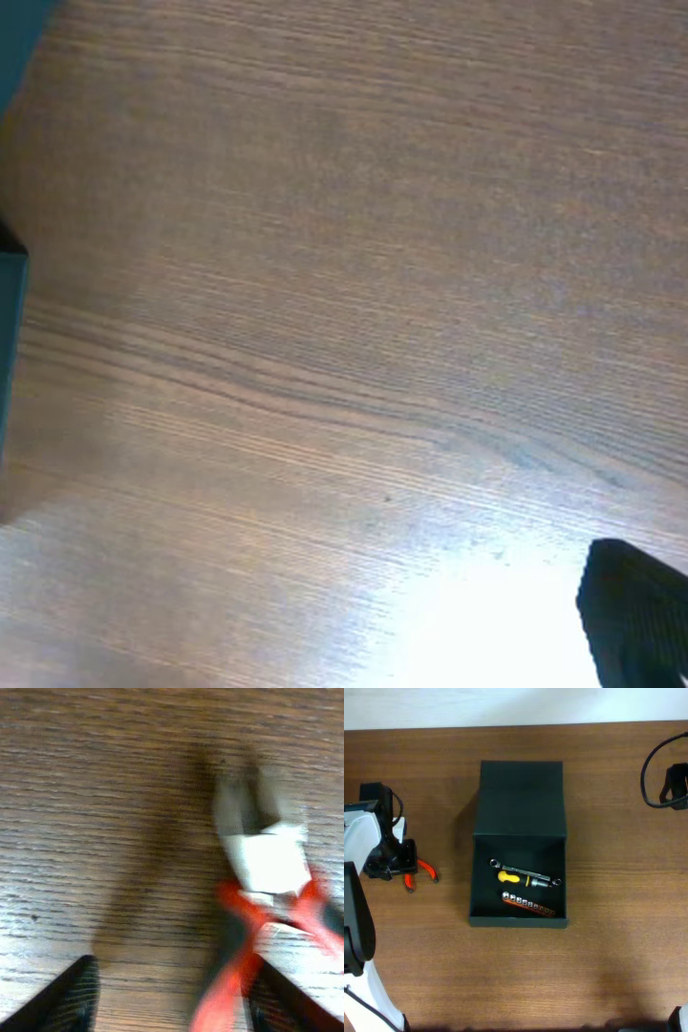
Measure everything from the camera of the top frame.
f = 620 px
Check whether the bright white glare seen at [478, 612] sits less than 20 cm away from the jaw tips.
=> No
